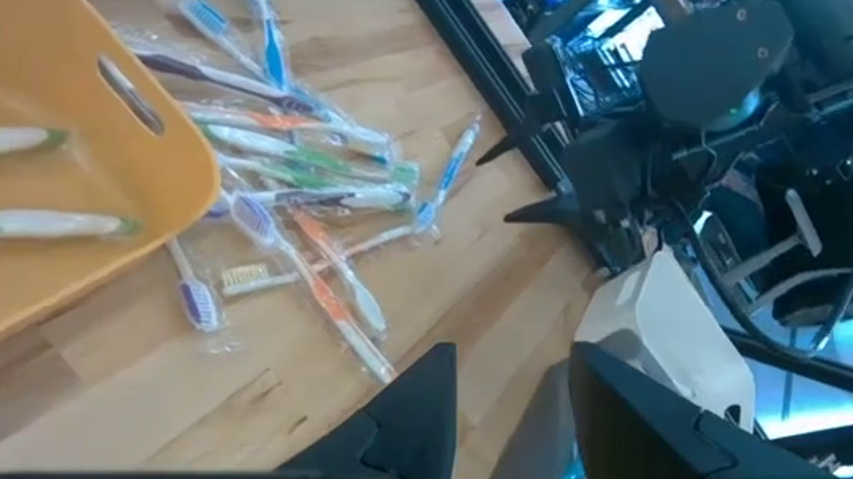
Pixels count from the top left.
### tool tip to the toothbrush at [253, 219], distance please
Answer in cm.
25.8 centimeters.

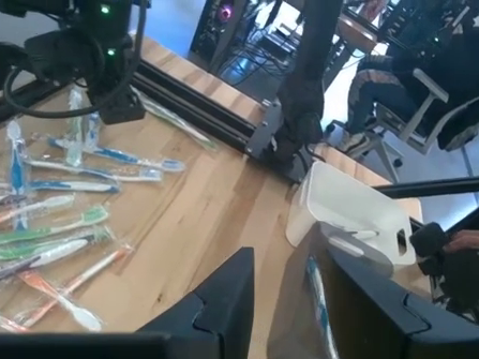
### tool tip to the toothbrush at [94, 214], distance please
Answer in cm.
38.6 centimeters.

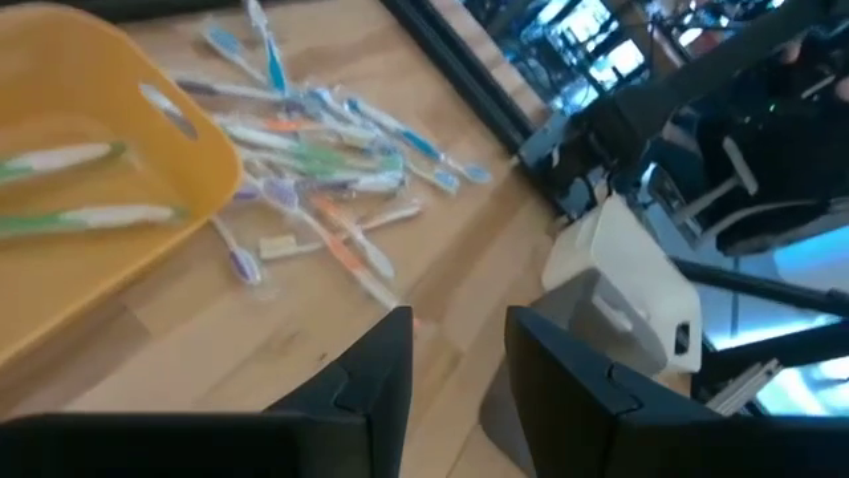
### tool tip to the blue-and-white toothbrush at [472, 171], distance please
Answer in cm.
43.7 centimeters.

